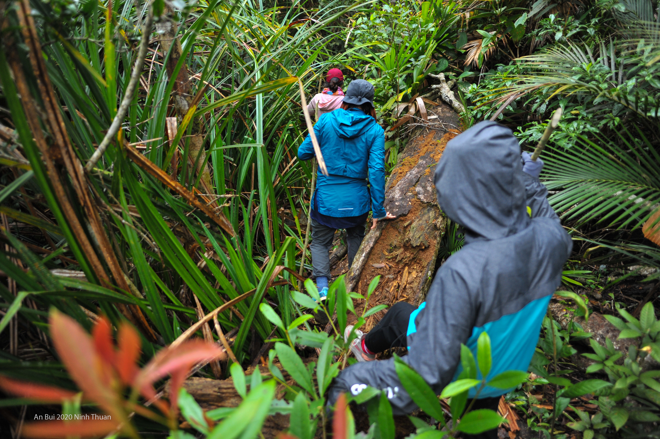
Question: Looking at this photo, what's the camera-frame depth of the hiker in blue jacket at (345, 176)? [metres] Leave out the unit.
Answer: 2.950

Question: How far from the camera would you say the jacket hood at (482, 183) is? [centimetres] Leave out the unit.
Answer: 121.3

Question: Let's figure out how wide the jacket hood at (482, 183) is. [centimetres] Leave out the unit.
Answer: 25.8

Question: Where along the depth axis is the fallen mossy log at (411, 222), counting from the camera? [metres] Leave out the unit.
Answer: 2.687

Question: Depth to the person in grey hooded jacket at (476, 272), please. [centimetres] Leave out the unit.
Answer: 118.1

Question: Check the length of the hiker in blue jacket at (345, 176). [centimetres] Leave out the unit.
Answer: 157.0

